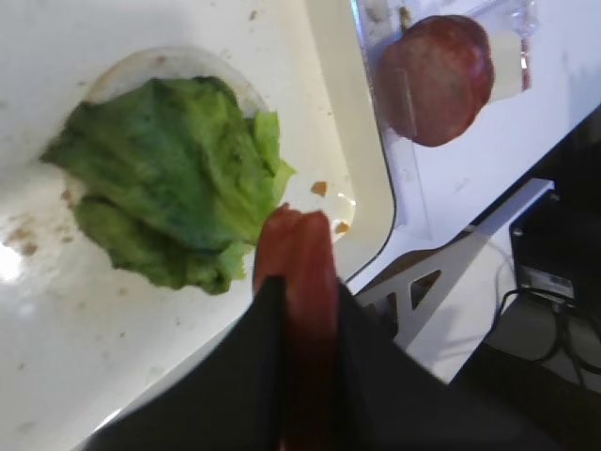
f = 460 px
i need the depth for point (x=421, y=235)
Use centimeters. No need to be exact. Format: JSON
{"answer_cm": 34}
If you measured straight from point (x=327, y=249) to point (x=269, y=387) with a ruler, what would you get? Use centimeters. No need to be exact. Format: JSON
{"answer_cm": 4}
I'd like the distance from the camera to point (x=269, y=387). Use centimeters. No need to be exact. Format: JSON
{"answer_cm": 7}
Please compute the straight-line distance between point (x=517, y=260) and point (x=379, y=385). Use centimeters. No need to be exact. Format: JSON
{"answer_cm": 48}
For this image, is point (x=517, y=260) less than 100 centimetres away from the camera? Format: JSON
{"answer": true}
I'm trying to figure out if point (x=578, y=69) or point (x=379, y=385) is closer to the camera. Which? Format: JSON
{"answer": "point (x=379, y=385)"}
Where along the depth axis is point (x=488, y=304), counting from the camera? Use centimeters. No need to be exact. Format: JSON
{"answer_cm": 51}
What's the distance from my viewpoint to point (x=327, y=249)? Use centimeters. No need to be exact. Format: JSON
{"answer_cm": 10}
